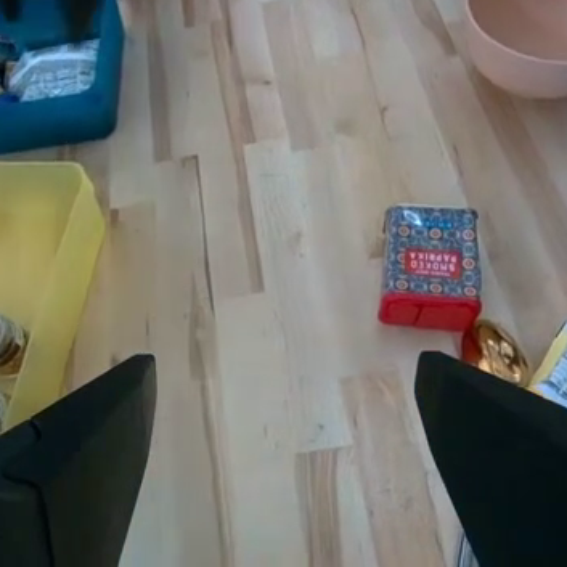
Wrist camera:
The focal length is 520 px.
### Is the tin @ x=426, y=265 wider than a width of 5cm? Return JSON.
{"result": true}

### Which way, right or left, should the tin @ x=426, y=265 be shifted to be centred horizontally in the image? Return JSON.
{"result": "left"}

